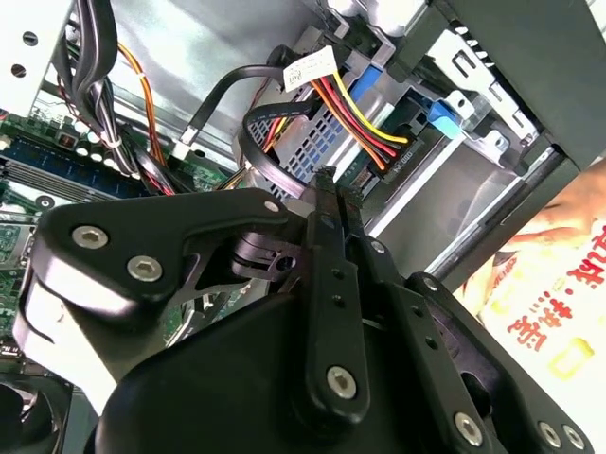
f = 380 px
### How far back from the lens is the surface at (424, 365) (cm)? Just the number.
7.3

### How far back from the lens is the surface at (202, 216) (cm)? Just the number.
9.1

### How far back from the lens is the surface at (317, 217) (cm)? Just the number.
12.0

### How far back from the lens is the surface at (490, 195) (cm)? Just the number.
20.4

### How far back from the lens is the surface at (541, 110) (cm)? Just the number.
16.0

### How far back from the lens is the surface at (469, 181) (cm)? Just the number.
23.1

